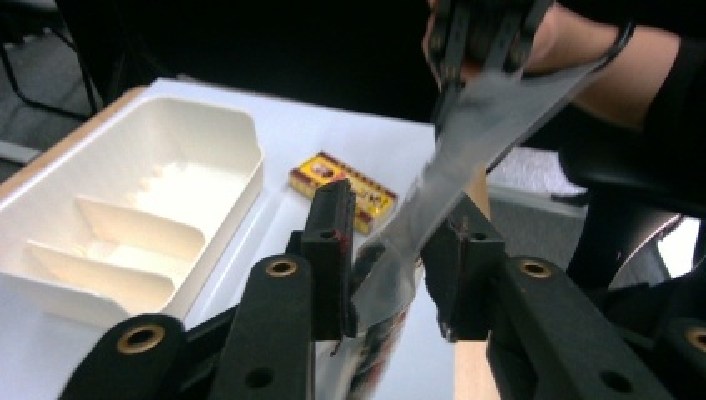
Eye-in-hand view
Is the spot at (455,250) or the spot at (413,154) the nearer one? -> The spot at (455,250).
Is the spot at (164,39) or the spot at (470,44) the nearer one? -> The spot at (470,44).
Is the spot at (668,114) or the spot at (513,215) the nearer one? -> The spot at (668,114).
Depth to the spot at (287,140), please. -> Roughly 51.5 cm from the viewpoint.
